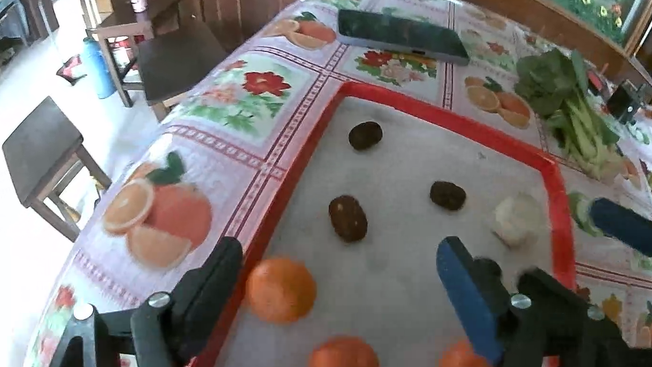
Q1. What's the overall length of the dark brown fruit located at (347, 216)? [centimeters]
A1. 2.9 cm

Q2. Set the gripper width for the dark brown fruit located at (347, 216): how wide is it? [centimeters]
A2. 2.0 cm

